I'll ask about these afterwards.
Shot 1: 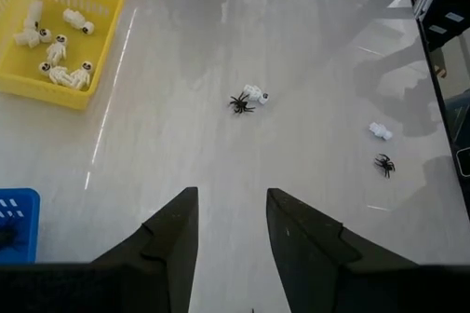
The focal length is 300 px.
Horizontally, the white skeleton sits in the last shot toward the left.
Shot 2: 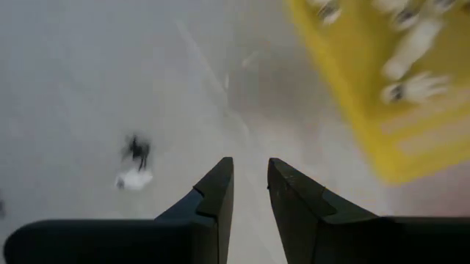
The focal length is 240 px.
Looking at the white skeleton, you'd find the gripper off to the left in this shot.
